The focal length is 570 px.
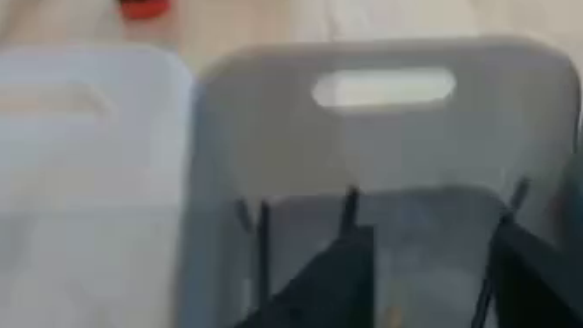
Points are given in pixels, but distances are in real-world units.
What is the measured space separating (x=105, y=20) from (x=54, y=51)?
0.042 m

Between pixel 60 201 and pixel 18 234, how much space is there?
0.077 ft

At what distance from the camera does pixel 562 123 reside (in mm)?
234

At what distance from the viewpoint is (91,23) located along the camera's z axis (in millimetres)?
400

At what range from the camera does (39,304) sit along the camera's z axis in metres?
0.264

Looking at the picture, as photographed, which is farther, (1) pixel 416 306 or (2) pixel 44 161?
(2) pixel 44 161

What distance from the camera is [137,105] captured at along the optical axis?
0.345 metres

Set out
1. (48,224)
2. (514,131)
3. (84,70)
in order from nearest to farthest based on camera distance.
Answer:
(514,131) → (48,224) → (84,70)

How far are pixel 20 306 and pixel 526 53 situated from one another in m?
0.242

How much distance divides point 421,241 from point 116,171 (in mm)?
162

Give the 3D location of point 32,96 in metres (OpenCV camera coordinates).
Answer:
(-0.149, -0.040, 0.354)

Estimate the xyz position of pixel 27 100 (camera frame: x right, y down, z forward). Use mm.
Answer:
(-151, -37, 352)

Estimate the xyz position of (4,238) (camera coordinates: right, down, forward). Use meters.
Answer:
(-0.132, 0.034, 0.288)

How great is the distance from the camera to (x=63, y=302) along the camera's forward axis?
0.862 feet

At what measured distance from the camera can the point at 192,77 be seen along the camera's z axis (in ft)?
1.179

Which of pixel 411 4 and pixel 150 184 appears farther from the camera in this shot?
pixel 411 4

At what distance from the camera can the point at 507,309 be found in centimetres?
8.9

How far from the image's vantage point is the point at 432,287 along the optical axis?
9.94 inches

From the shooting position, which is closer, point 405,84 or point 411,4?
point 405,84

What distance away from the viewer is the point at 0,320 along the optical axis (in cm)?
26.0

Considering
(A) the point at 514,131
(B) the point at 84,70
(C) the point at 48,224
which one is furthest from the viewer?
(B) the point at 84,70

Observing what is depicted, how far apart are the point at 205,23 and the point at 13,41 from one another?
12.0 centimetres

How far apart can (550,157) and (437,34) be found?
0.519 ft
